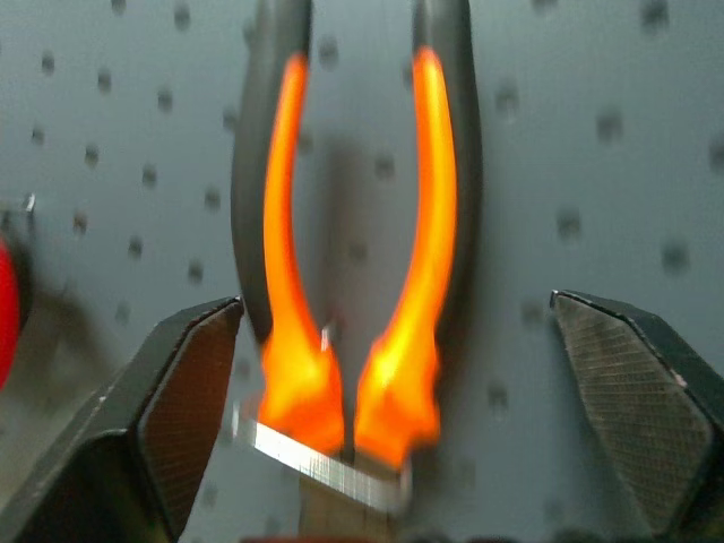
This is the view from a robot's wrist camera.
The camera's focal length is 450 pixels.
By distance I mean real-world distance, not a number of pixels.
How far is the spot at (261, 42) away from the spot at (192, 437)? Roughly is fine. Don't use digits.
Eight centimetres
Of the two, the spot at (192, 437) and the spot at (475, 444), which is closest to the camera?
The spot at (192, 437)
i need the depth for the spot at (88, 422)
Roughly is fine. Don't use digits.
Six centimetres
